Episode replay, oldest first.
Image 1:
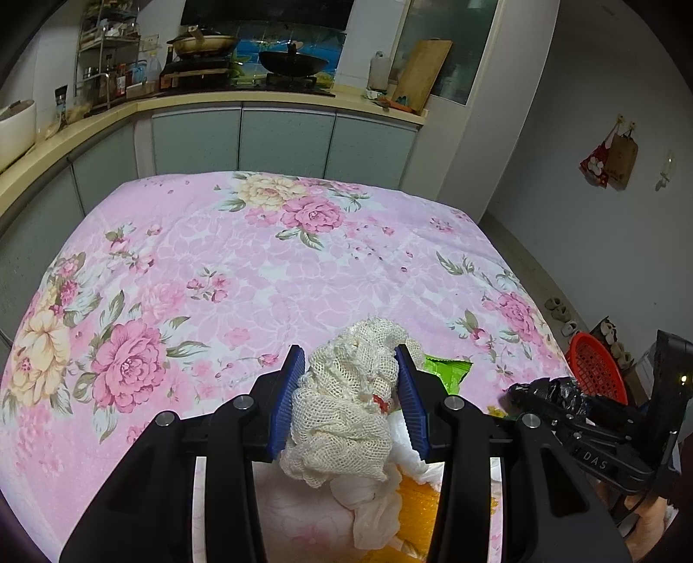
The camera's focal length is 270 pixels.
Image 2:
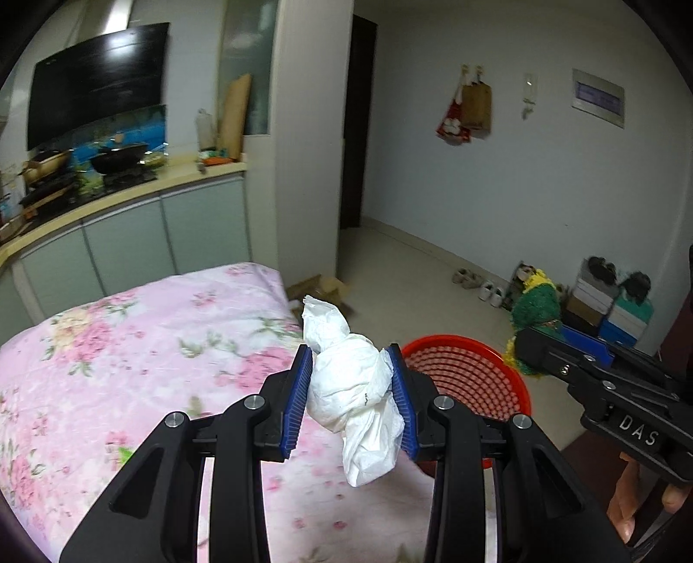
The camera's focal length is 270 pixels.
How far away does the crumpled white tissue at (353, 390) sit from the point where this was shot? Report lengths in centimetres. 10.0
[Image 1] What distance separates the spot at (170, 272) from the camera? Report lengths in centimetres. 21.8
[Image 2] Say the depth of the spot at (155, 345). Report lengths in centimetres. 28.1
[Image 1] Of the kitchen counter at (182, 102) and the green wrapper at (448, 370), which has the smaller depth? green wrapper
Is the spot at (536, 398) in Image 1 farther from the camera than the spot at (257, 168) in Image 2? no
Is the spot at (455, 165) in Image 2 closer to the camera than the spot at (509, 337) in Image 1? no
